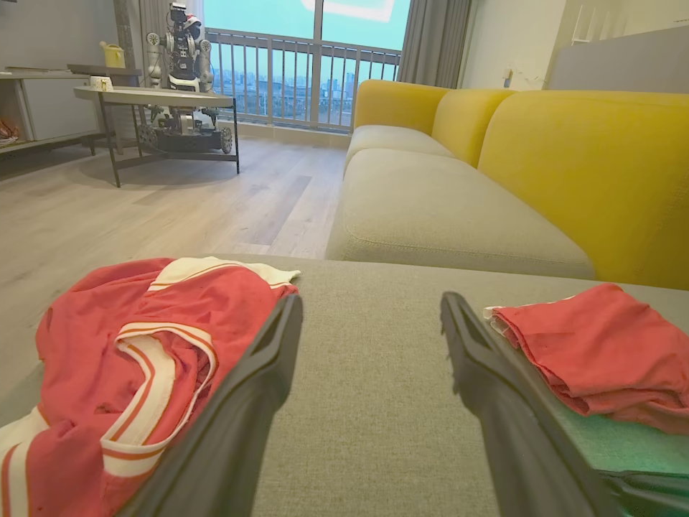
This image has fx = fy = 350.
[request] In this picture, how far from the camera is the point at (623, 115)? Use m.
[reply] Estimated at 0.748m.
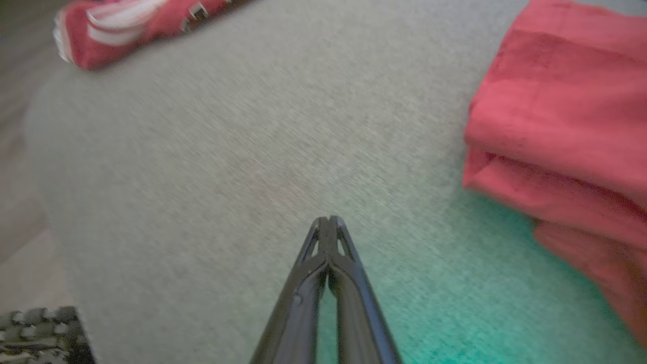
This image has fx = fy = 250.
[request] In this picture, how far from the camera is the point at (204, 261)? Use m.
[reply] Estimated at 0.125m.
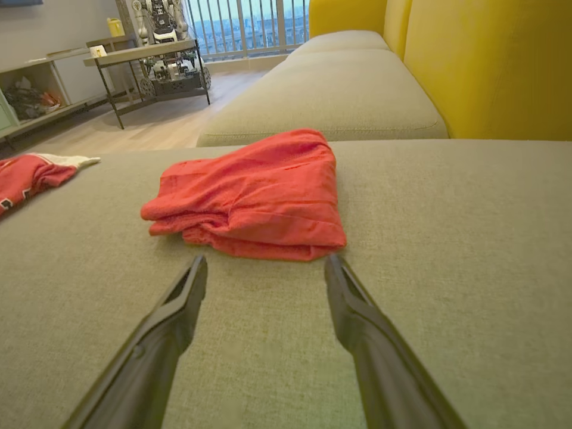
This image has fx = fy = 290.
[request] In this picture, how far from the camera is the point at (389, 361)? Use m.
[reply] Estimated at 0.066m.
